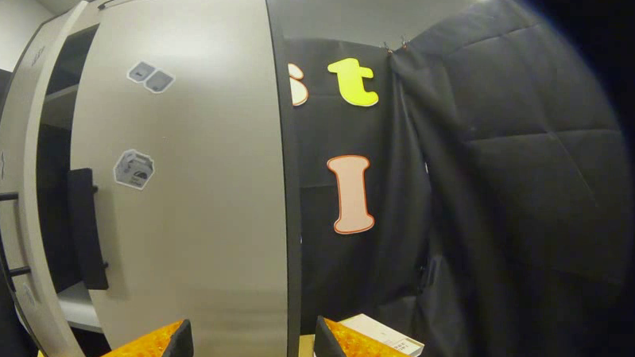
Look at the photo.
<question>Between the spot at pixel <454, 317> and the spot at pixel <132, 159>, what's closest to the camera? Reply in plain English.</question>
<answer>Of the spot at pixel <454, 317> and the spot at pixel <132, 159>, nearest the camera position is the spot at pixel <132, 159>.</answer>
<question>How far into the scene is the shelf near <76, 305>, counting from the camera? Reply in plain English.</question>
<answer>The picture puts the shelf near <76, 305> at a depth of 9 inches.</answer>
<question>If you measured straight from the spot at pixel <132, 159> to the spot at pixel <369, 257> with a ruler, what would you get? Reply in plain English.</question>
<answer>The estimated distance from the spot at pixel <369, 257> to the spot at pixel <132, 159> is 32 inches.</answer>
<question>How far away from the viewer does the spot at pixel <164, 284> sit? Reply in plain English.</question>
<answer>The camera depth at the spot at pixel <164, 284> is 8 inches.</answer>
<question>For this image, determine the depth of the spot at pixel <369, 257>. Reply in plain English.</question>
<answer>As far as I can tell, the spot at pixel <369, 257> is 33 inches from the camera.</answer>
<question>What distance is the spot at pixel <306, 199> from the camera at? Reply in plain English.</question>
<answer>The spot at pixel <306, 199> appears at a camera distance of 31 inches.</answer>
<question>Are the camera and the spot at pixel <209, 259> less than 20 inches apart?</question>
<answer>yes</answer>
